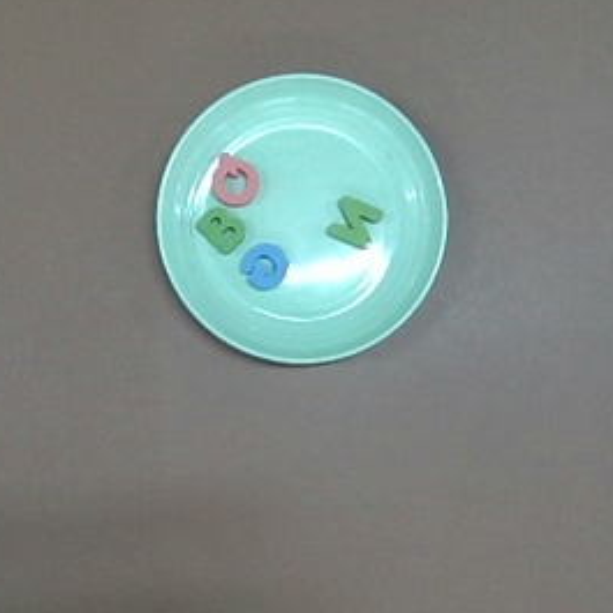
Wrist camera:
Query: Give me the width of the green plate, please.
Result: 197 mm.
